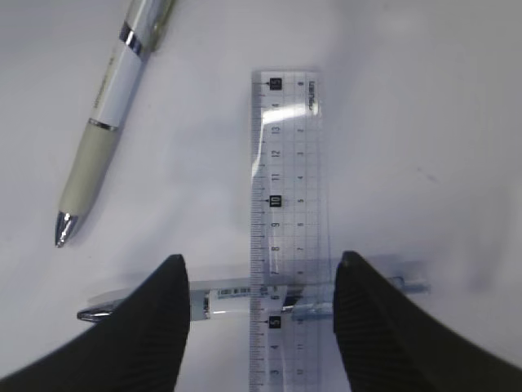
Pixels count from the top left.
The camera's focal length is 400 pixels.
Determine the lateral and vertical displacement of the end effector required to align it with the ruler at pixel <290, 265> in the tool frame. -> 1.5 centimetres right, 3.2 centimetres down.
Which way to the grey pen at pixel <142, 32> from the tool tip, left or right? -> Left.
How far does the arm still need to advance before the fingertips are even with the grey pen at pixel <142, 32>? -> Approx. 7.2 centimetres.
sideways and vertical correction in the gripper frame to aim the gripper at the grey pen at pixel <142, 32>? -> 4.5 centimetres left, 6.1 centimetres up.
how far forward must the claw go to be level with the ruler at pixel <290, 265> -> Approx. 4.2 centimetres.
